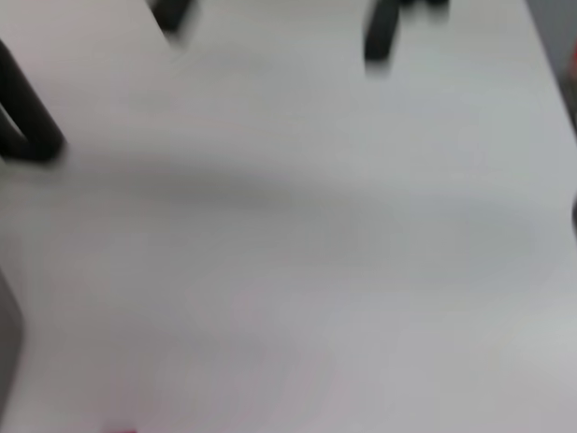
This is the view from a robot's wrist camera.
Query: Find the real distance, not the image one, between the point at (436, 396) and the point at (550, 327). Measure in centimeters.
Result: approx 8.8 cm
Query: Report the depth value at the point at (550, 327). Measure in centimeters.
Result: 34.0 cm from the camera.
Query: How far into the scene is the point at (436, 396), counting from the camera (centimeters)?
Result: It's 30.7 cm away.
